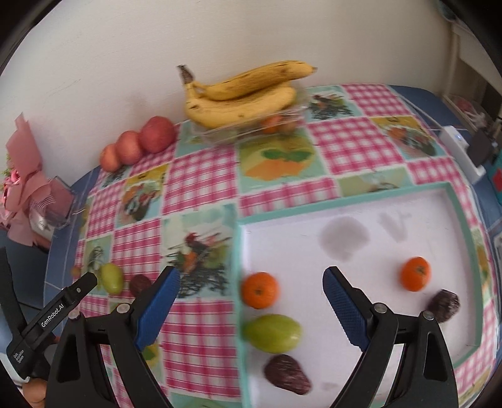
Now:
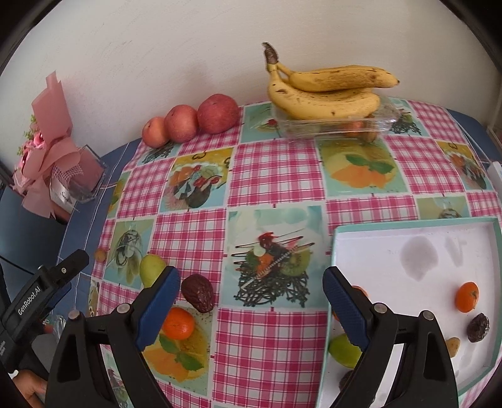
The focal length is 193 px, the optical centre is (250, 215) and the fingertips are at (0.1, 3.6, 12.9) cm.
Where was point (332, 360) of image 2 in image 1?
[250, 344]
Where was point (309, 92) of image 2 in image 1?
[225, 100]
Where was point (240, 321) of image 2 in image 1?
[176, 312]
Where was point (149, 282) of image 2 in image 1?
[110, 288]
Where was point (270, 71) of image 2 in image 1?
[186, 90]
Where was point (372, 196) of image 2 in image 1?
[285, 186]
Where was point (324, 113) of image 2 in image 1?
[233, 118]
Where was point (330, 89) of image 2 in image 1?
[244, 93]
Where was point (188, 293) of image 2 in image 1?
[135, 292]
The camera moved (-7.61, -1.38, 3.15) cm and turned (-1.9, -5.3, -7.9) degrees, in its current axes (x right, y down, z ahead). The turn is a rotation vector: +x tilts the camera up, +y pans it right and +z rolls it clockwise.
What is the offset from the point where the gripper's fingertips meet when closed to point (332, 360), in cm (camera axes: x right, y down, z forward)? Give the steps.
Same point in image 1: (250, 344)
Lens distortion: too large to triangulate
Estimated depth: about 13.6 cm
Right of the camera: about 8.1 cm
Down from the camera: about 14.1 cm
From the fingertips = (right, down, depth) - fingertips = (8.1, 14.1, 13.6) - (0.1, 3.6, 12.9) = (8.0, 10.5, 0.7) cm
Between the fingers? no
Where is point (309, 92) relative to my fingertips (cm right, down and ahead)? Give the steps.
Same point in image 1: (225, 100)
Lens distortion: too large to triangulate
Estimated depth: about 22.9 cm
Right of the camera: about 8.6 cm
Down from the camera: about -17.9 cm
From the fingertips = (right, down, depth) - fingertips = (8.6, -17.9, 22.9) - (0.1, 3.6, 12.9) = (8.5, -21.5, 10.0) cm
Between the fingers? no
